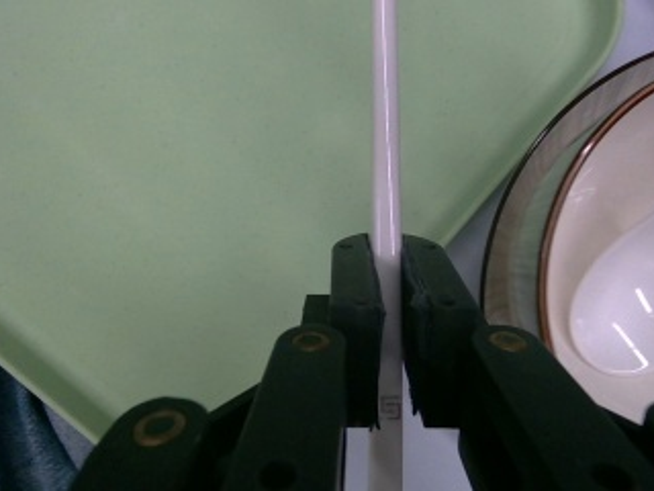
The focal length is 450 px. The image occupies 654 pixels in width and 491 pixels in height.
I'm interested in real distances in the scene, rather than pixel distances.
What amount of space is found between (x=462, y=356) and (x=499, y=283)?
7.6cm

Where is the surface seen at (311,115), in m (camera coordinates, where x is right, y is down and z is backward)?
(-0.006, -0.051, -0.176)

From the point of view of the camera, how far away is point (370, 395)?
0.256ft

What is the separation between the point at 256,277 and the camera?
0.178 m

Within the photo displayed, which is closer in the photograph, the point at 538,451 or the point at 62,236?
the point at 538,451

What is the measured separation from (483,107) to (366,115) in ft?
0.151

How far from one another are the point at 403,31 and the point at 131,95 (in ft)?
0.363

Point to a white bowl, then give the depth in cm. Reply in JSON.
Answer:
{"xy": [630, 172], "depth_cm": 13.8}

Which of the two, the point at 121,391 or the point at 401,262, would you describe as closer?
the point at 401,262

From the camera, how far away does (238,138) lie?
17.7 centimetres

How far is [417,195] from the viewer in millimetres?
174

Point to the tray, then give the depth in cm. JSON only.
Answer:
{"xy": [146, 134], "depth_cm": 17.9}

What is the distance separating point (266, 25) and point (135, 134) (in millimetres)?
67

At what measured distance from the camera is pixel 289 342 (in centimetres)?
7.0

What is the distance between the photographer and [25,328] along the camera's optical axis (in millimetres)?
183

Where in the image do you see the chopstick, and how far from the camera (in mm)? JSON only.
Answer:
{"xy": [383, 123], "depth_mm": 91}

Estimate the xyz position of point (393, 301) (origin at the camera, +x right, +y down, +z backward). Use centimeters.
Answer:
(1.4, 1.2, -9.3)

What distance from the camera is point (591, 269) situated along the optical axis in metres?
0.144

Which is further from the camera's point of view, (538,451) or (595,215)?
(595,215)

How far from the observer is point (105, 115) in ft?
0.589
